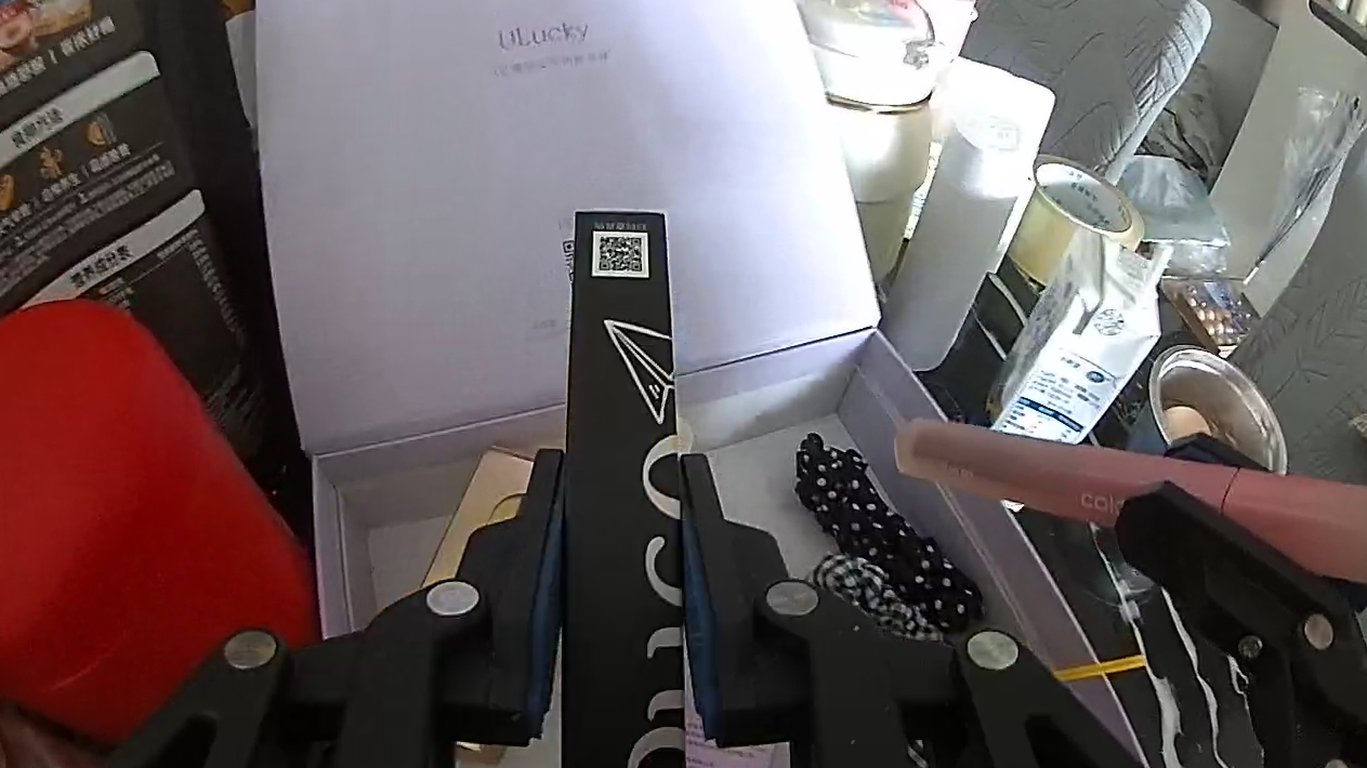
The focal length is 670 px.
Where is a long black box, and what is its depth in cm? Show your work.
Pixel: (619, 473)
Endpoints: (565, 532), (680, 532)
Span in the image = 680 − 565 = 115 px
Real span ≈ 1.8 cm
Distance from the camera = focal length × real span / span in the image = 670 × 1.8 / 115 = 10.5 cm
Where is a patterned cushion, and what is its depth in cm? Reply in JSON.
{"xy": [1070, 14], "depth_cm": 48.2}
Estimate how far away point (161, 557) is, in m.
0.105
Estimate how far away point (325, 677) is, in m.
0.067
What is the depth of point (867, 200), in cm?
28.7
